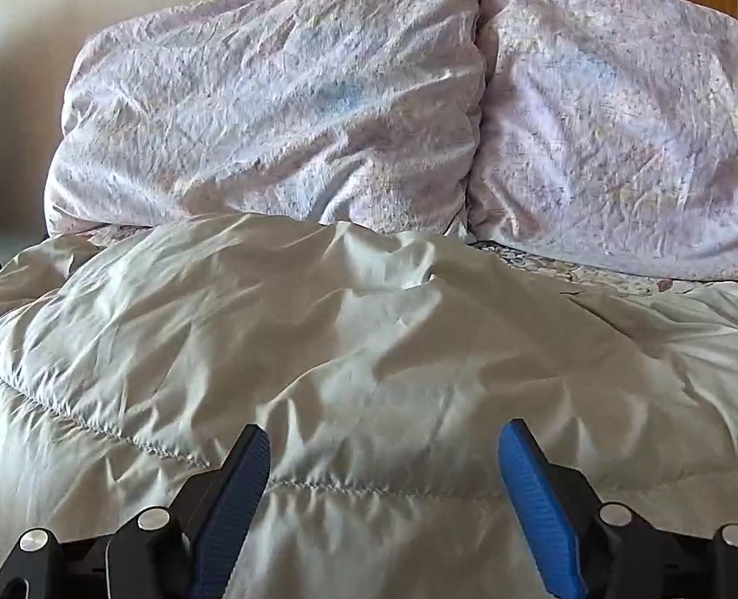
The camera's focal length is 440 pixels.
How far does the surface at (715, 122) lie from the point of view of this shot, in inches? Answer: 12.3
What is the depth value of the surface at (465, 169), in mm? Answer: 423
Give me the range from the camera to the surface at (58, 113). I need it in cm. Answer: 67.9
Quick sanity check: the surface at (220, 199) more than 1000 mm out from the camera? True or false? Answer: false
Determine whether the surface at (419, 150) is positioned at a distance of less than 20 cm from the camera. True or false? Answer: false
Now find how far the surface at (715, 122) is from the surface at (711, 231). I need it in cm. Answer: 11.3
